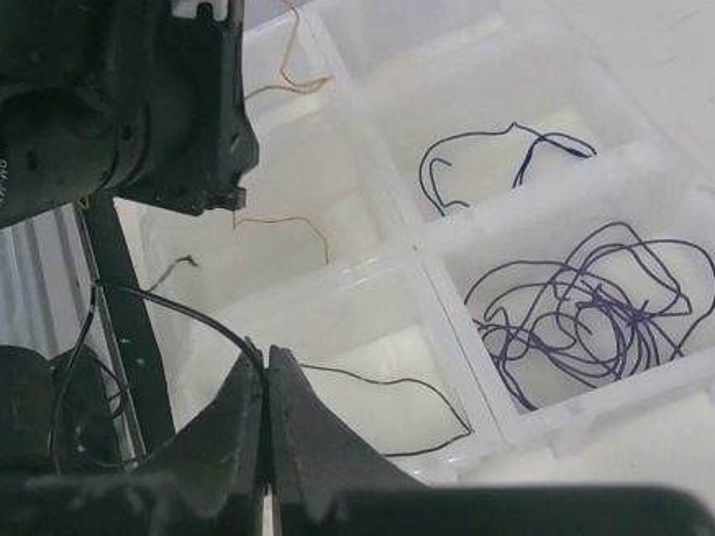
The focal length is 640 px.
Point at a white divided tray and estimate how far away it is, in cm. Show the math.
Location: (451, 56)
Edge pixels: (331, 366), (636, 105)
Apparent size = sqrt((636 - 331)**2 + (366 - 105)**2) = 401 px
Physical size ~ 26.3 cm
Depth = focal length * physical size / apparent size = 640 * 26.3 / 401 = 42.0 cm
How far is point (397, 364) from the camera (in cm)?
41.2
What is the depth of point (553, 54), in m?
0.43
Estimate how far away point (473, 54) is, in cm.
41.9
